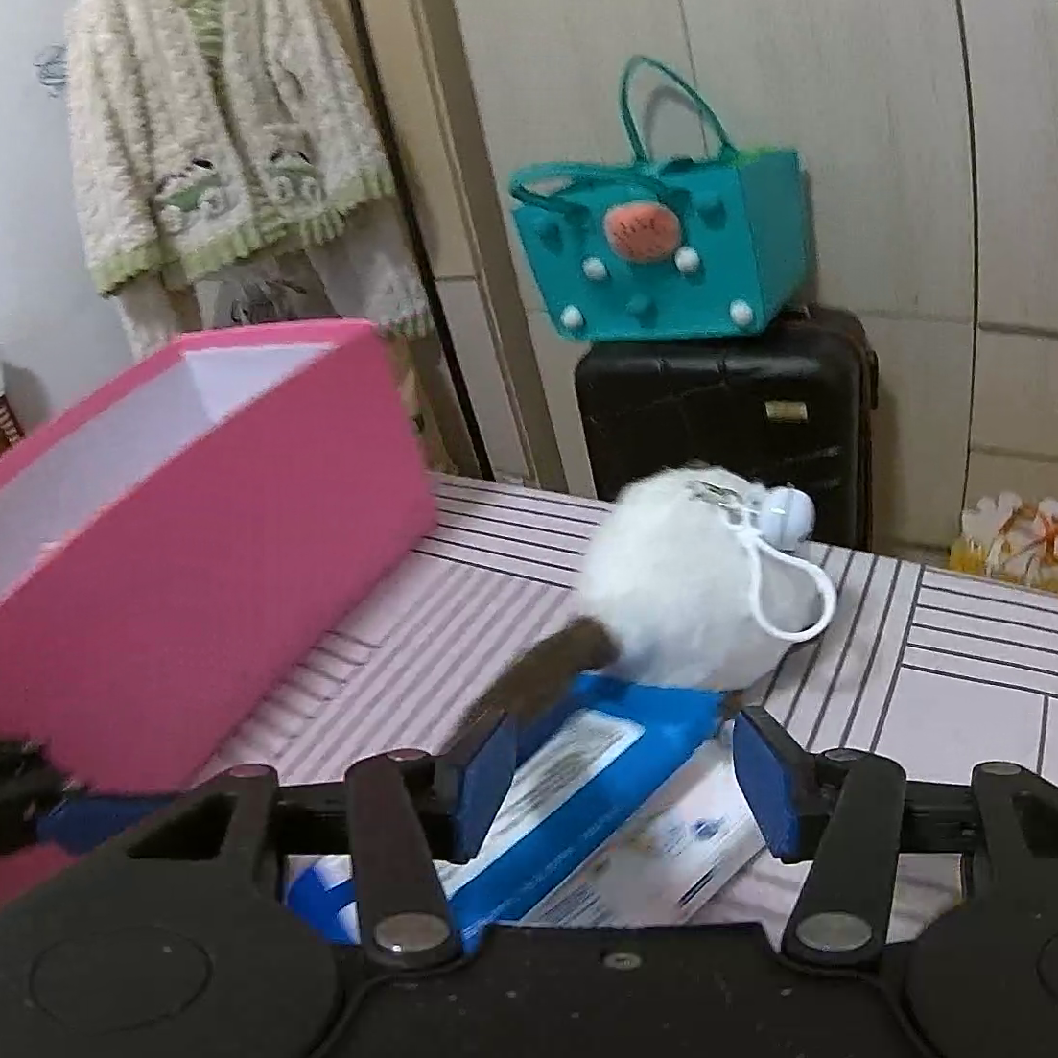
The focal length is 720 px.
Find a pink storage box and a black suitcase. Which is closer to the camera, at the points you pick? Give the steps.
Pink storage box: at (111, 595), depth: about 19.9 cm
Black suitcase: at (777, 409), depth: about 78.8 cm
Depths: 19.9 < 78.8
Closer: pink storage box
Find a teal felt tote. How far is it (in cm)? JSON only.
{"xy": [649, 248], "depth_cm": 73.6}
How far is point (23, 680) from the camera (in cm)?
17.0
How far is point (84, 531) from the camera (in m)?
0.186
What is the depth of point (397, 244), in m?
1.226
